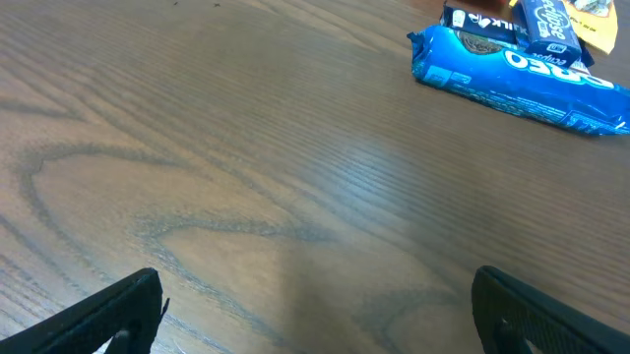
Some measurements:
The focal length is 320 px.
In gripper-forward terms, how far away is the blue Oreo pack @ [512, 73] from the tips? 17.4 cm
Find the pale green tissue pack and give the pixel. I can't see the pale green tissue pack here.
